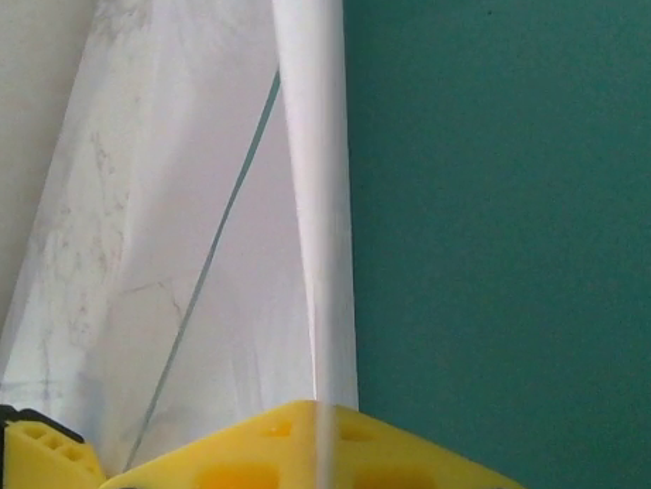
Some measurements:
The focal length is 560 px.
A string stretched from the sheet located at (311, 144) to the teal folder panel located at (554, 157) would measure 94 millimeters.
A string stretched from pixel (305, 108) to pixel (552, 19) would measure 96 millimeters.
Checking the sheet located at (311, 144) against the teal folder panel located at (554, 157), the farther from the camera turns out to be the sheet.
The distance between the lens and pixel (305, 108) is 197 millimeters.
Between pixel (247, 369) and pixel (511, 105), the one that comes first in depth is pixel (511, 105).
